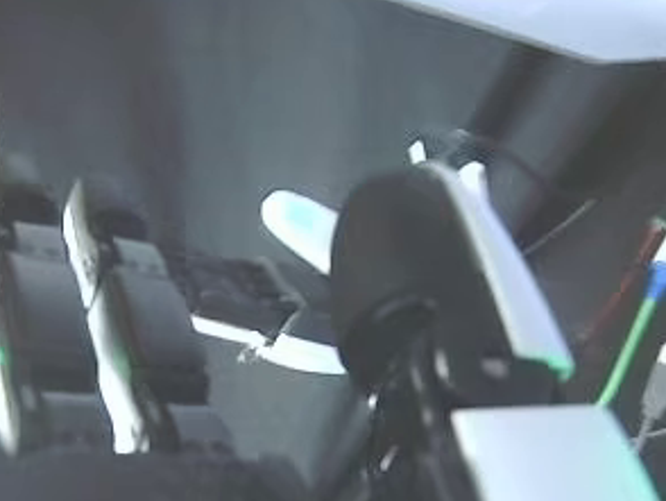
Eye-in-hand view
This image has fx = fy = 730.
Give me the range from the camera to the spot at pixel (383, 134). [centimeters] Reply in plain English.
77.1 centimetres or so.
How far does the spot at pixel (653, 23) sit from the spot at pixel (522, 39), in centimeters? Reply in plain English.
Looks like 28.2 centimetres.
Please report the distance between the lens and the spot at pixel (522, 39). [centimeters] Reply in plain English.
Somewhere near 75.5 centimetres.
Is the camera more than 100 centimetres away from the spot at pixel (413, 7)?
no
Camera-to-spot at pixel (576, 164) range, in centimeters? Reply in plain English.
I'd estimate 80.0 centimetres.
